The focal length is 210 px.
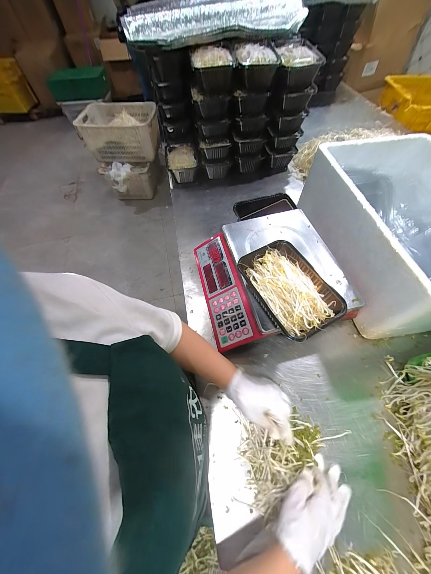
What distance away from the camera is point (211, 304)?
0.498 metres

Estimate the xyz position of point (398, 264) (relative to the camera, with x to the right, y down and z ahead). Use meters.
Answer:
(0.321, -0.039, 0.364)

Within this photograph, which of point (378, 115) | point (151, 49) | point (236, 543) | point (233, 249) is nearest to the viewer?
point (236, 543)

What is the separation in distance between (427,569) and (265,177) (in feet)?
3.199

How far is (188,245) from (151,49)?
22.08 inches

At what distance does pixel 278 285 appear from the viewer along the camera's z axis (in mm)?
366

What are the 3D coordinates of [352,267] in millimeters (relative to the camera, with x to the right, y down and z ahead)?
(315, -45, 478)

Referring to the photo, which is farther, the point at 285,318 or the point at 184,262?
the point at 184,262

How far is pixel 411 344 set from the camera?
0.475 metres

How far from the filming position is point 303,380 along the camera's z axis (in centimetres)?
44.4

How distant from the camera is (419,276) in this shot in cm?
33.6

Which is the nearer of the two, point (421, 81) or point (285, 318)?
point (285, 318)

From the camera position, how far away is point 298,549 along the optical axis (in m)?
0.270

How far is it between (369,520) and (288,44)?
1142 millimetres

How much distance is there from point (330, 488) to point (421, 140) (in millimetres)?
814

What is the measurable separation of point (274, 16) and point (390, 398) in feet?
3.600

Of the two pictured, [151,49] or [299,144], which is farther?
[299,144]

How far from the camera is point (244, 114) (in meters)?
0.645

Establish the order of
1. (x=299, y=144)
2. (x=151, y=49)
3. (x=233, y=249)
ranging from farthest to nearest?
(x=299, y=144)
(x=151, y=49)
(x=233, y=249)

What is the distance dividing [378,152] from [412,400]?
62.1cm

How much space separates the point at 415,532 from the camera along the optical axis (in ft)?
1.079

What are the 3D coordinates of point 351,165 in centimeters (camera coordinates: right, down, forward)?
(39.8, -35.8, 61.0)

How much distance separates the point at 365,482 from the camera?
1.179 feet
